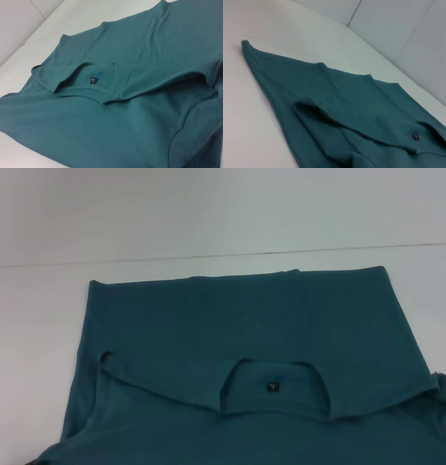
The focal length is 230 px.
the shirt at pixel [360, 107] depth estimate ... 46 cm
sensor-to-surface at [315, 135] distance ... 30 cm
camera-to-surface at [232, 33] distance ... 45 cm
farthest of the surface at [329, 84] and the surface at [284, 121] ... the surface at [329, 84]
measured distance the surface at [284, 121] to the shirt at pixel [360, 107] ... 20 cm
